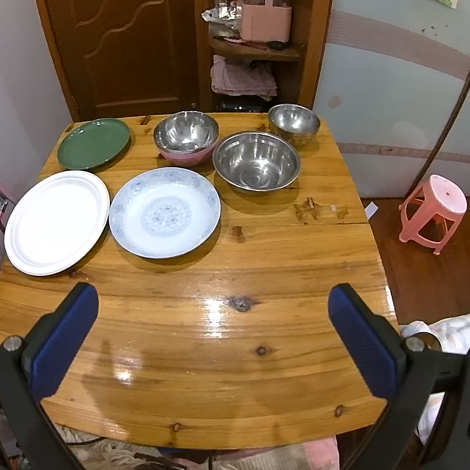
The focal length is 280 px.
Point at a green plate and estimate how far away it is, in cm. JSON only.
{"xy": [96, 141], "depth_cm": 57.7}
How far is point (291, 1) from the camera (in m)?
0.730
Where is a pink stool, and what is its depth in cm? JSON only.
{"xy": [442, 202], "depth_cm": 90.7}
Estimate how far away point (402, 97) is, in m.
0.826
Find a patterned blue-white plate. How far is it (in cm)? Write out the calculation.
Location: (166, 210)
Edges: (109, 222), (220, 203)
Span in the image = sqrt((220 - 109)^2 + (222 - 203)^2) = 113 px
Real span: about 17.9 cm
Depth = focal length * real span / span in the image = 280 * 17.9 / 113 = 44.4 cm
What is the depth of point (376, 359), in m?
0.067
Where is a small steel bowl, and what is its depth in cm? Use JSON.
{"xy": [250, 160], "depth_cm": 50.8}
